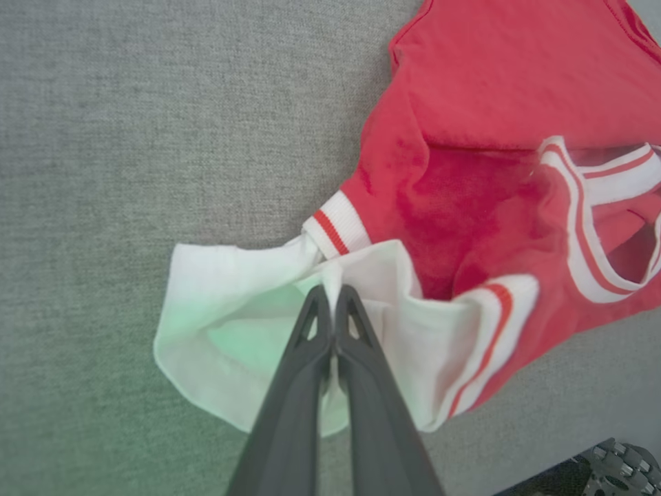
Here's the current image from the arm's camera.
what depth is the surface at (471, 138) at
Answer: 0.169 m.
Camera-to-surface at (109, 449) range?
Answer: 0.117 m.
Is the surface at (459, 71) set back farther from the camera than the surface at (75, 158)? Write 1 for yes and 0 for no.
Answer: 1
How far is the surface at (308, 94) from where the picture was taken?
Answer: 0.153 m.
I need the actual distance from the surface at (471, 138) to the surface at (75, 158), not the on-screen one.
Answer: 0.174 m.
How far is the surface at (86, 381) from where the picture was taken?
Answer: 0.116 m.
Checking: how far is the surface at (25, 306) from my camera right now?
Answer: 0.113 m.
